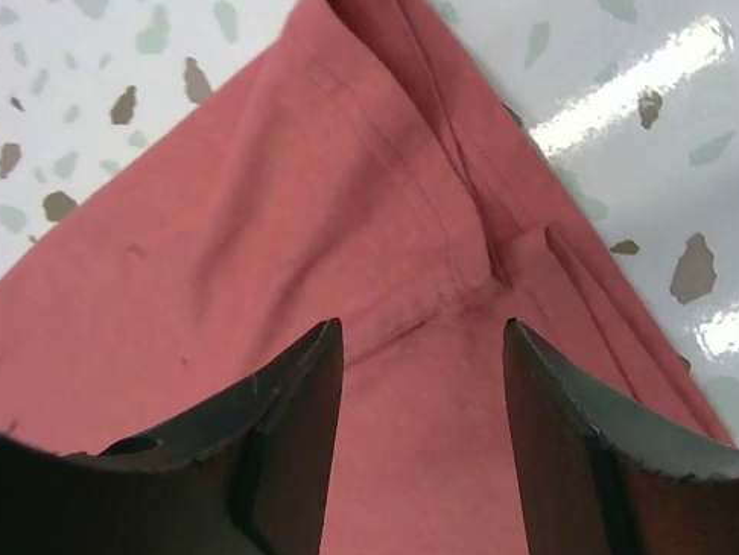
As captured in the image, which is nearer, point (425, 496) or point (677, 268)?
point (677, 268)

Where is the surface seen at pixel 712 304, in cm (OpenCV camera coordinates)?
(10.9, 0.9, 18.0)

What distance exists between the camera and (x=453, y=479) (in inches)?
9.00

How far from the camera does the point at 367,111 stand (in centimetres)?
19.7

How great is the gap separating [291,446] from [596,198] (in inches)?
5.44

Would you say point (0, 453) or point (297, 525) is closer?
point (0, 453)

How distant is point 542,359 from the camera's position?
0.111m

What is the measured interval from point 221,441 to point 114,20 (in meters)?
0.242

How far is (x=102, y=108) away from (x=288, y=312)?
0.124 m

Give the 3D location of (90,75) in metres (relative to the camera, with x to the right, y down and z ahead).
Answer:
(-0.122, -0.089, 0.271)

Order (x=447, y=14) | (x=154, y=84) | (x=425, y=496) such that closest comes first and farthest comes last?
(x=447, y=14) < (x=425, y=496) < (x=154, y=84)

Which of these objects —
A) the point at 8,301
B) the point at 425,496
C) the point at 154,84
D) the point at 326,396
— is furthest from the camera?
the point at 8,301

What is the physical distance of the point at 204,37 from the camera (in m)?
0.244

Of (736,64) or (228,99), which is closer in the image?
(736,64)

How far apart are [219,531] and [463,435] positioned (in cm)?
17.0

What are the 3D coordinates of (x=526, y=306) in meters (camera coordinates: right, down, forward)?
(0.055, 0.010, 0.204)

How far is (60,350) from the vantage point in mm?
307

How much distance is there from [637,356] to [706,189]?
58 millimetres

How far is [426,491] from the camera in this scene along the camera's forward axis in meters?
0.234

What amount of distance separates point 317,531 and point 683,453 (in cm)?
7.7

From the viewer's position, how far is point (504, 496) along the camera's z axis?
22.1cm

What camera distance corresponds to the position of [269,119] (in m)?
0.213

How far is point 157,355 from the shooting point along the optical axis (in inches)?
11.07
